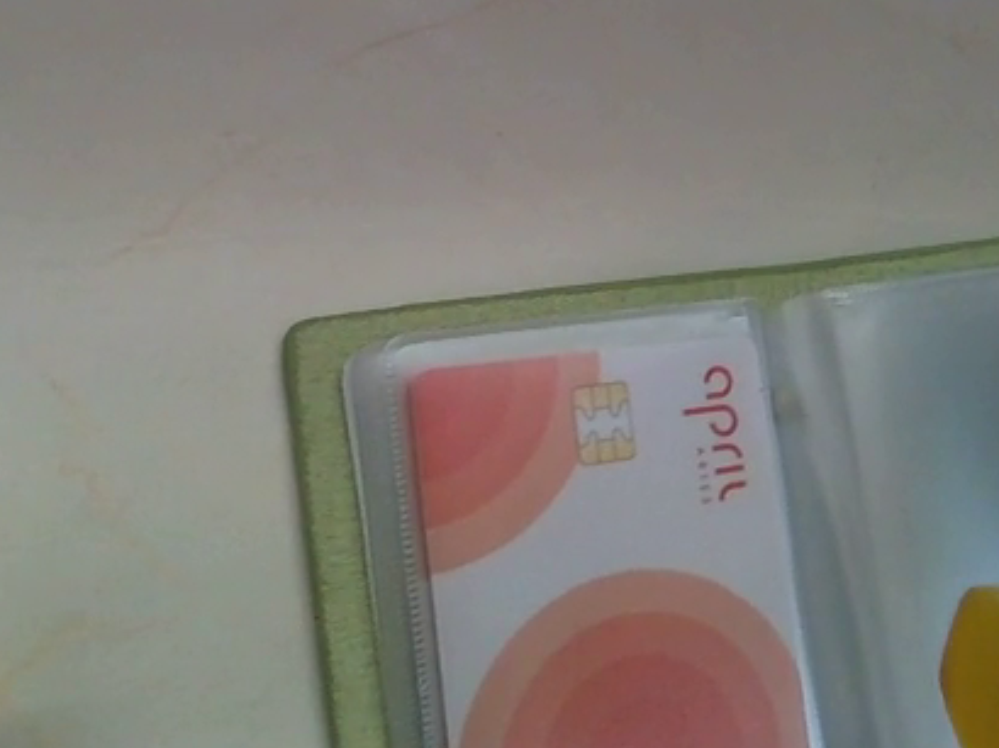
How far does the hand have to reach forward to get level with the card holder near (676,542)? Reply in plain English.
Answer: Ignoring sideways offset, the card holder near (676,542) is ahead of the fingertips along the gripper's axis by 0.040 meters.
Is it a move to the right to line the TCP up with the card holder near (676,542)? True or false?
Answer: true
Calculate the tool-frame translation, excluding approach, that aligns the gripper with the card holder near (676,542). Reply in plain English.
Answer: Aligning the claw with the card holder near (676,542) in the gripper's frame takes 0.031 meters right and 0.022 meters down.
